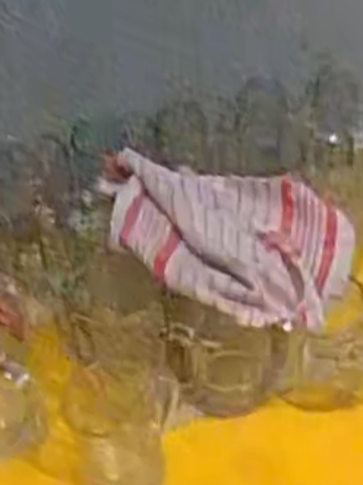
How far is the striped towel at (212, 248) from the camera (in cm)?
73.0
